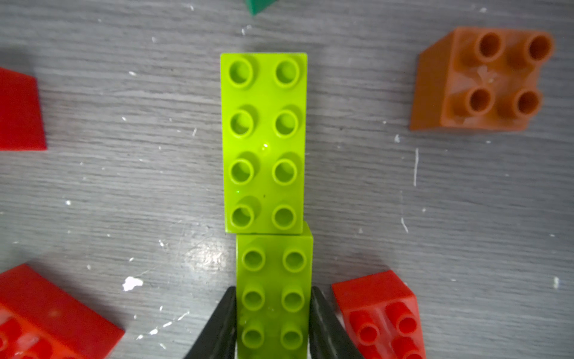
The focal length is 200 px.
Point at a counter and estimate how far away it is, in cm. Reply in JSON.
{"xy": [124, 186], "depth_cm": 9.9}
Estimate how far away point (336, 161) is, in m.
0.094
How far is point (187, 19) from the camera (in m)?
0.088
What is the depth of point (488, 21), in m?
0.085
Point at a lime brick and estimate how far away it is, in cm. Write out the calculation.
Location: (273, 280)
Opposite edges: (236, 291), (310, 291)
Size in the image = 310 − 236 = 74 px
Actual size ≈ 2.9 cm
Distance = focal length × actual size ÷ size in the image = 200 × 2.9 ÷ 74 = 7.8 cm
